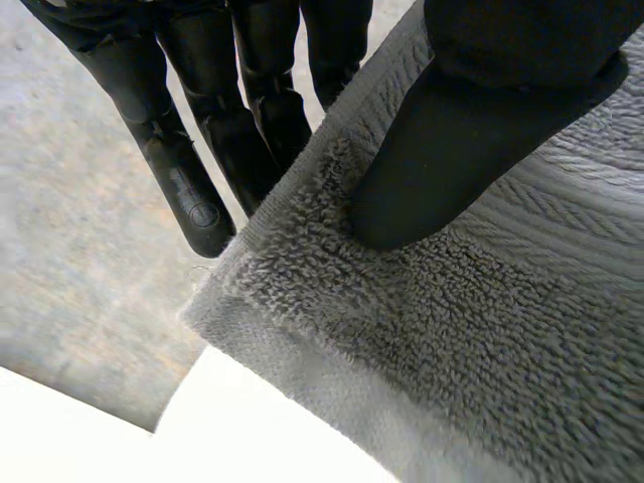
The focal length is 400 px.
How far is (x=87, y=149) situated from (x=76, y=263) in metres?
0.140

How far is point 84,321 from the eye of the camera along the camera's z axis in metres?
0.496

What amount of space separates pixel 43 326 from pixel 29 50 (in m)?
0.322

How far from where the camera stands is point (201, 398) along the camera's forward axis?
0.447m

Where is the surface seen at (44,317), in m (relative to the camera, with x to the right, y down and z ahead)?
(-0.343, 0.090, 0.482)

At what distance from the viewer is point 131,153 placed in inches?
19.12

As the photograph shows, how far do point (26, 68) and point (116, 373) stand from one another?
15.01 inches

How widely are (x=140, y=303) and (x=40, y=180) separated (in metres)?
0.186

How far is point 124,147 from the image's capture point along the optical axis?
18.99 inches

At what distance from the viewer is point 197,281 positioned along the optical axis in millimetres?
533

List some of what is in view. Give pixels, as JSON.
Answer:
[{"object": "towel", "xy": [453, 343]}]

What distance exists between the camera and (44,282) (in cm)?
47.7

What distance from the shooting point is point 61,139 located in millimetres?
461

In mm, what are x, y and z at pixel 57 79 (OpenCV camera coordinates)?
(-305, -190, 451)

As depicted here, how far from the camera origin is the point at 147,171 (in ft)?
1.621
